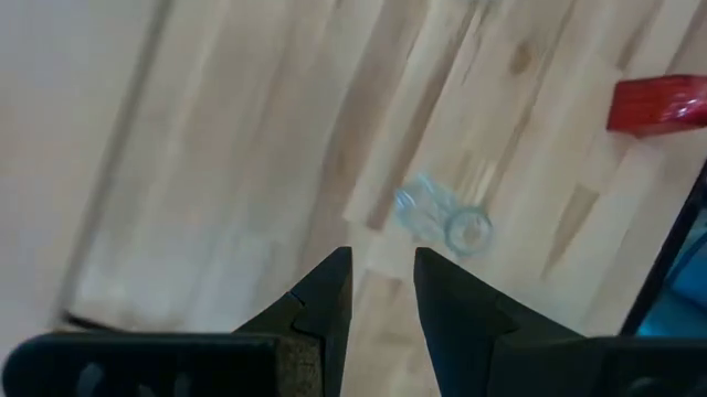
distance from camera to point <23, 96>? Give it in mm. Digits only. 326
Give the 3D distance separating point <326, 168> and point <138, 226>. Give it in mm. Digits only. 197
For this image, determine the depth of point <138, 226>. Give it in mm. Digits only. 355
